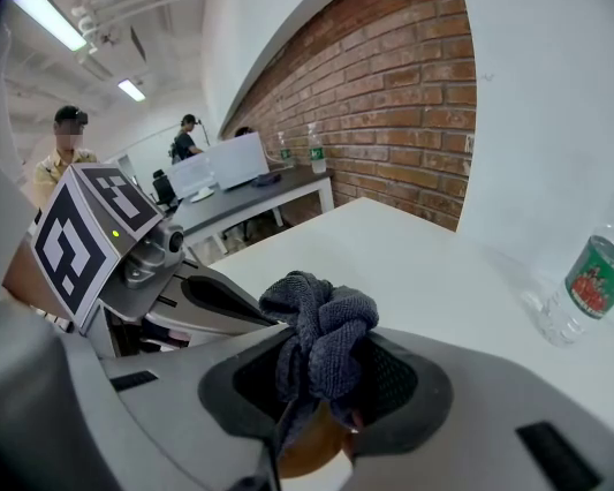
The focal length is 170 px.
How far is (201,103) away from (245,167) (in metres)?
4.550

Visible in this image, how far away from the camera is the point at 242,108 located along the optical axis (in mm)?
1554

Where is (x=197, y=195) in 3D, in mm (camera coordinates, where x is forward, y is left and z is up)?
(1017, 710, 313)

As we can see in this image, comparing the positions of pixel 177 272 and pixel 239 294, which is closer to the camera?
pixel 177 272

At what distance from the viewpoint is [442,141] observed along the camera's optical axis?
1.047 feet

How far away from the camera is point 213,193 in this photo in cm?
96.8

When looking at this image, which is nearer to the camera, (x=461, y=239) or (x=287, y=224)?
(x=461, y=239)

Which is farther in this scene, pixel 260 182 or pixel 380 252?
pixel 260 182

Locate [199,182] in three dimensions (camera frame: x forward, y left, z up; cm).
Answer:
(114.0, 78.9, 44.6)

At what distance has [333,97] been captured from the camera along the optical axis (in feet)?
1.795

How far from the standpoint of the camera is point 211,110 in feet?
8.846

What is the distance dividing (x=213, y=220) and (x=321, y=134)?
0.608 meters

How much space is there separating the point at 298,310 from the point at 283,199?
2.235 feet

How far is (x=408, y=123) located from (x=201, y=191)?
116.2cm

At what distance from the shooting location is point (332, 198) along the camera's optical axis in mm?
864

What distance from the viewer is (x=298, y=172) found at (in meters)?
0.888

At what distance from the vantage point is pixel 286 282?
0.106m
